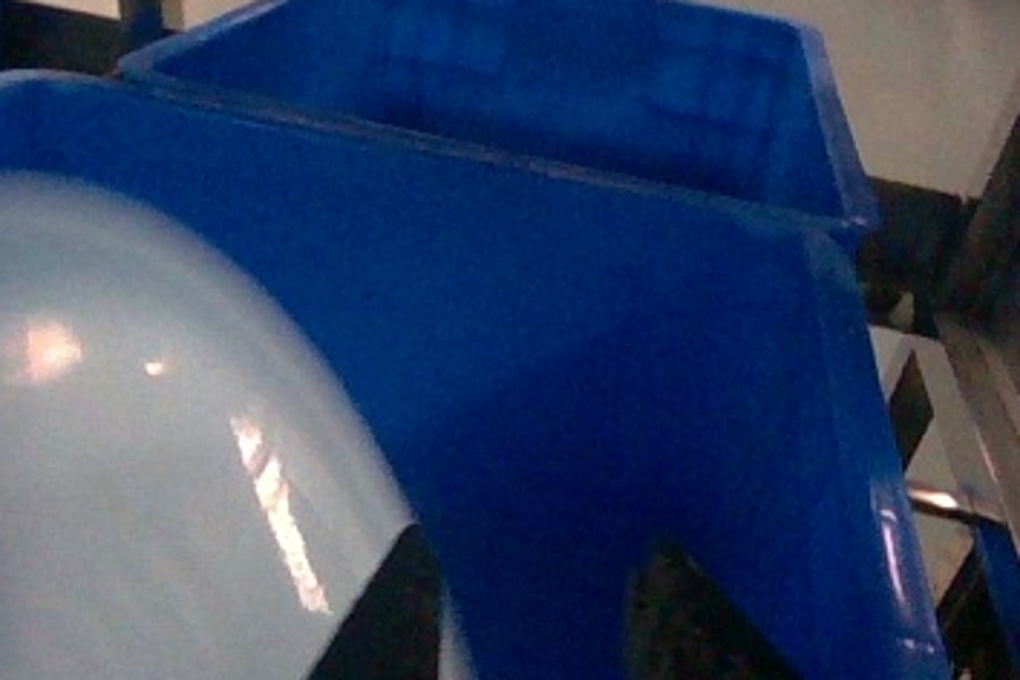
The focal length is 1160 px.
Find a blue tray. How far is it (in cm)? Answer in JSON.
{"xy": [620, 82], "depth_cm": 86.2}
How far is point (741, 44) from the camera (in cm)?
83.1
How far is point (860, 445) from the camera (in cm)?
30.6
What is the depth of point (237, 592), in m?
0.161
